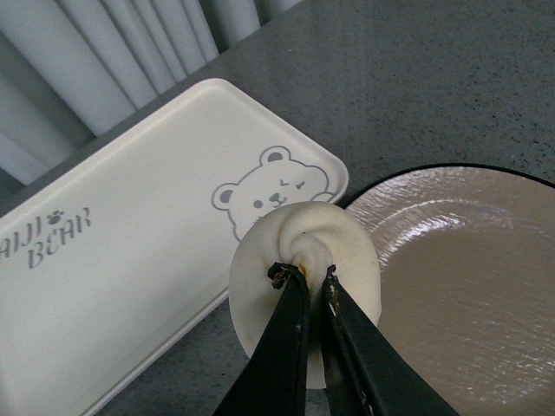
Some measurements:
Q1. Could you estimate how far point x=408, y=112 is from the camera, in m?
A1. Approximately 0.378 meters.

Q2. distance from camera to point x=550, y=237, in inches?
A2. I'd estimate 9.8 inches.

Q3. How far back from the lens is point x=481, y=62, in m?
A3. About 0.395 meters from the camera.

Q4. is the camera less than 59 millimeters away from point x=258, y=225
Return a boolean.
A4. false

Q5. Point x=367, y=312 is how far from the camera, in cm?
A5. Around 10.8 centimeters.

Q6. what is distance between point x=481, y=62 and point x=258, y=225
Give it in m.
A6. ~0.406 meters

